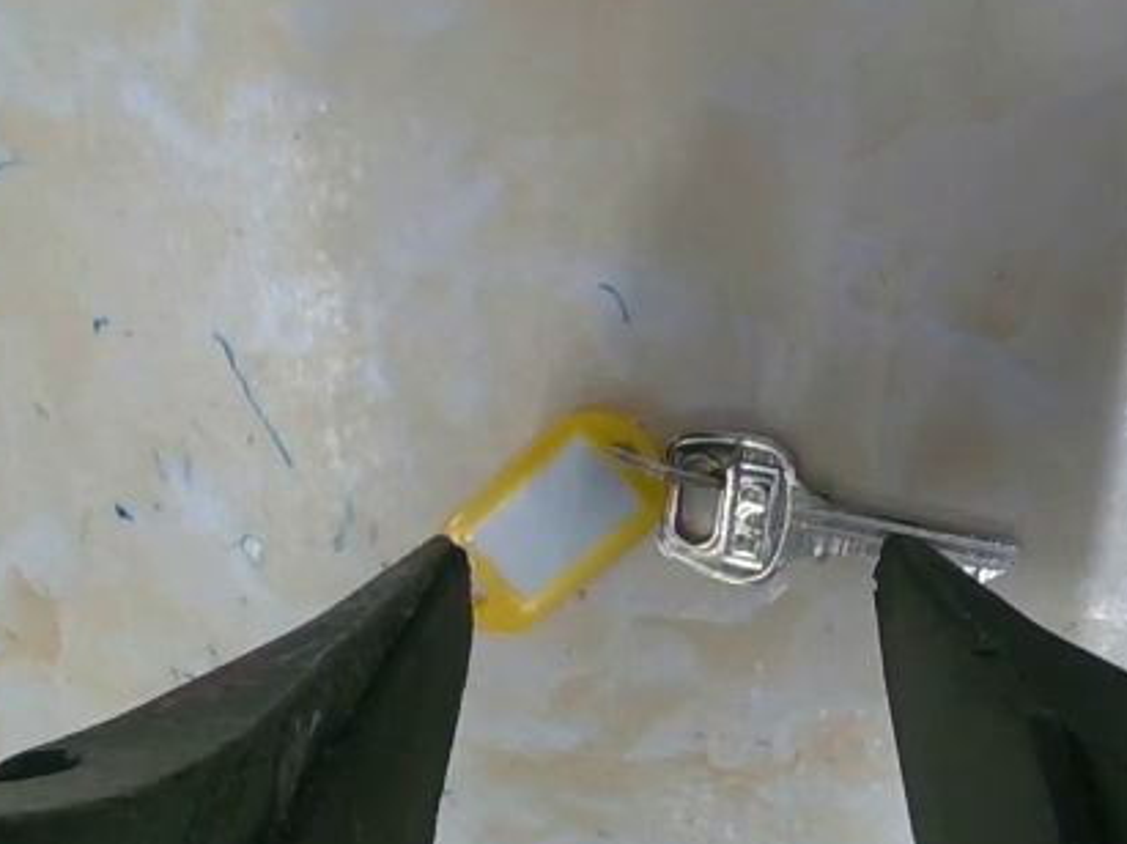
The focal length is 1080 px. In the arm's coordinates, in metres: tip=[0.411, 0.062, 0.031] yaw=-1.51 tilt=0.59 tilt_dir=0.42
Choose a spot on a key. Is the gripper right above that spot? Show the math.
Key: pixel (736, 532)
Going straight down, the gripper lands at: (705, 512)
Offset right in the image: about 0.005 m
Offset up in the image: about -0.003 m
Image right, in the arm's axes = (cos(yaw), sin(yaw)) = (cos(-1.51), sin(-1.51)) = (0.061, -0.998)
Image up, in the arm's axes = (-sin(yaw), cos(yaw)) = (0.998, 0.061)
Move = offset right * image right + offset up * image up = 0.005 * (0.061, -0.998) + (-0.003) * (0.998, 0.061) = (-0.003, -0.005) m
Goal = tip + move = (0.411, 0.062) + (-0.003, -0.005) = (0.408, 0.057) m
Distance to move = sqrt((-0.003)^2 + (-0.005)^2) = 0.006 m
Lined up (within 0.02 m)? 0.006 < 0.02, so yes
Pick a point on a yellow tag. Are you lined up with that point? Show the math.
Yellow tag: pixel (563, 511)
Going straight down, the gripper lands at: (705, 512)
Offset right in the image: about -0.022 m
Offset up in the image: about -0.003 m
Image right, in the arm's axes = (cos(yaw), sin(yaw)) = (cos(-1.51), sin(-1.51)) = (0.061, -0.998)
Image up, in the arm's axes = (-sin(yaw), cos(yaw)) = (0.998, 0.061)
Move = offset right * image right + offset up * image up = -0.022 * (0.061, -0.998) + (-0.003) * (0.998, 0.061) = (-0.004, 0.022) m
Goal = tip + move = (0.411, 0.062) + (-0.004, 0.022) = (0.407, 0.084) m
Distance to move = sqrt((-0.004)^2 + 0.022^2) = 0.022 m
Lined up (within 0.02 m)? 0.022 >= 0.02, so no
